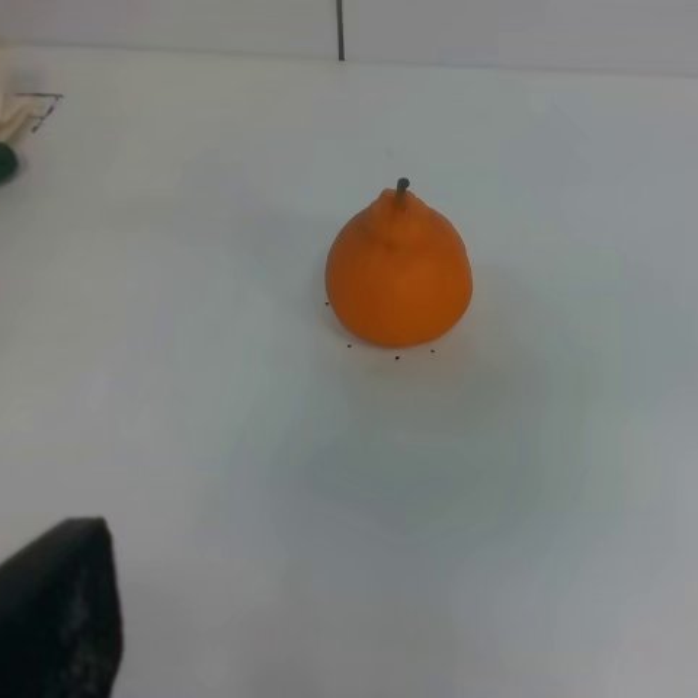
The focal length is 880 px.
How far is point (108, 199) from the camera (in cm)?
57.0
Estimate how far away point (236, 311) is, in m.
0.502
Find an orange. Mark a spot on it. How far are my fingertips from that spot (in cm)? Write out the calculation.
Where the fingertips would meet: at (427, 570), depth ≈ 12.0 cm
Orange: at (399, 272), depth ≈ 44.2 cm
Forward = object depth - fingertip depth = 44.2 - 12.0 = 32.2 cm
Right of the fingertips ≈ -0.7 cm
Down from the fingertips ≈ -6.9 cm
Distance = sqrt(forward^2 + right^2 + down^2) = sqrt(32.2^2 + (-0.7)^2 + (-6.9)^2) = 32.9 cm
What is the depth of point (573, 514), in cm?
41.0
